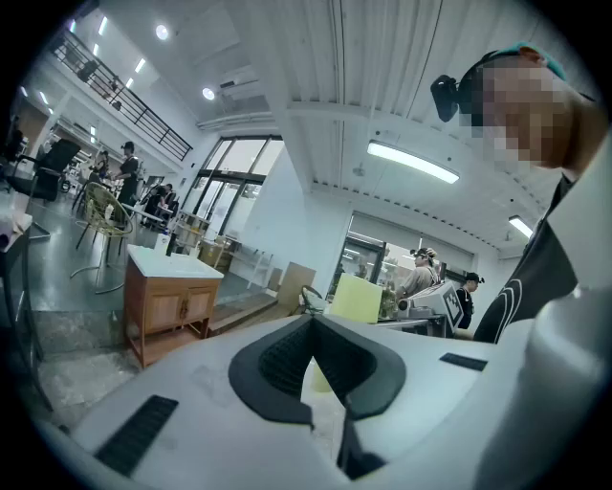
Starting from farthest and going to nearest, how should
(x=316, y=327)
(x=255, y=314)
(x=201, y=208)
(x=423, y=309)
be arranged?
(x=201, y=208) → (x=255, y=314) → (x=423, y=309) → (x=316, y=327)

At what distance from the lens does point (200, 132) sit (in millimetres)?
4284

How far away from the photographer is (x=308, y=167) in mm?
2638

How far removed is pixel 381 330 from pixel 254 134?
609.6cm

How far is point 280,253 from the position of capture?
3.097 metres

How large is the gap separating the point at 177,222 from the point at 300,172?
8.803 ft

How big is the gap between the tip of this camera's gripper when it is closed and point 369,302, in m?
0.082

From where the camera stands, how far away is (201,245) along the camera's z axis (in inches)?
104.12

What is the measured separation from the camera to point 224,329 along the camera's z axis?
4.022 feet

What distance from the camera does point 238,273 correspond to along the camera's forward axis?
2.954m

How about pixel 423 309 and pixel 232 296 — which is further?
pixel 232 296

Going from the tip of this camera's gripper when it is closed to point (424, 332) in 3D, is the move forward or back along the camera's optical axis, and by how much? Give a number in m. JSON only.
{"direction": "forward", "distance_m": 0.028}

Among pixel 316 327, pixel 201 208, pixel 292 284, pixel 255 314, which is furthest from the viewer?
pixel 201 208

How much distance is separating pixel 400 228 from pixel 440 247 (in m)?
1.182

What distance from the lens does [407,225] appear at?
2.868 m

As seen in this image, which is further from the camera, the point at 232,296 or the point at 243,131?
the point at 243,131

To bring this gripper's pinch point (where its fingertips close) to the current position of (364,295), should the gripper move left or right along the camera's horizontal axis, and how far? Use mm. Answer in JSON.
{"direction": "right", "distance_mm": 57}

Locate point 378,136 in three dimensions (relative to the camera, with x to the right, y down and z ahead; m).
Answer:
(0.884, -1.367, 1.482)

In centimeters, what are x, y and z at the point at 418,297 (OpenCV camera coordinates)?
(18.1, 8.8, 19.7)

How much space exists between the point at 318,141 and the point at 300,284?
8.569 feet

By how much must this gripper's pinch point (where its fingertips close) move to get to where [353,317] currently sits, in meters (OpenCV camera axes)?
(0.040, 0.025, 0.030)

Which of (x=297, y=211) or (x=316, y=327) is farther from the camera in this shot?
(x=297, y=211)

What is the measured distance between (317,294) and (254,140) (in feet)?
17.497

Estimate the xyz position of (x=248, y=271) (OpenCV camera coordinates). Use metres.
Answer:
(-1.295, 0.592, 2.933)

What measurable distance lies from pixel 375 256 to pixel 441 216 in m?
1.754

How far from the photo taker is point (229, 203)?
3.929m

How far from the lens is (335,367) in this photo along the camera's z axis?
0.075 m
